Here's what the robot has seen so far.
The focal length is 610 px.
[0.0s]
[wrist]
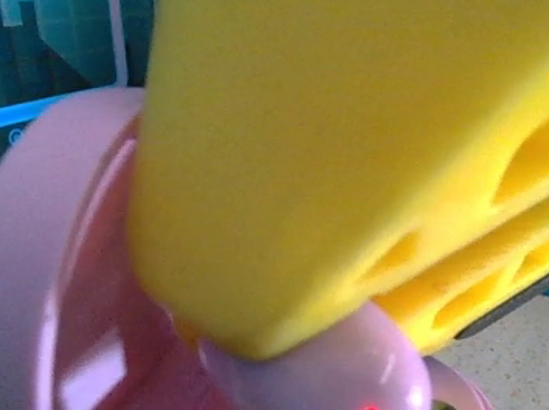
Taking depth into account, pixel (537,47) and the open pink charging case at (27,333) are 3.8cm apart.
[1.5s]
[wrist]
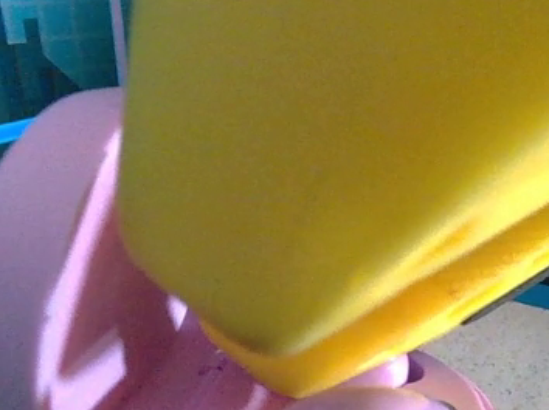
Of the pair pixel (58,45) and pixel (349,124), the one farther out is pixel (58,45).
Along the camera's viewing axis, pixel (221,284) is 3.5cm out.
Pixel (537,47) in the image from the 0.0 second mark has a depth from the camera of 3.2cm.
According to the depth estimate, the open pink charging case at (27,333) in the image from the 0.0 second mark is 4.3cm from the camera.
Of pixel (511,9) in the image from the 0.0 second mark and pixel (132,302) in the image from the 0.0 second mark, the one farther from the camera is pixel (132,302) in the image from the 0.0 second mark.
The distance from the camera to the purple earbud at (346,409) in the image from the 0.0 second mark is 4.2cm.
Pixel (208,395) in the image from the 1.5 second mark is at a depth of 7.1cm.
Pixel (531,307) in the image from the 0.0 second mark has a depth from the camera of 53.6cm.
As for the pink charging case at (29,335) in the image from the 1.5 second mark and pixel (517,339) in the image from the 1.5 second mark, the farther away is pixel (517,339) in the image from the 1.5 second mark.
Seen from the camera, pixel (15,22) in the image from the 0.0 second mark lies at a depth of 60.4cm.
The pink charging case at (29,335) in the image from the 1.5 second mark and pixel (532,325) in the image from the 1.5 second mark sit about 55.2cm from each other.
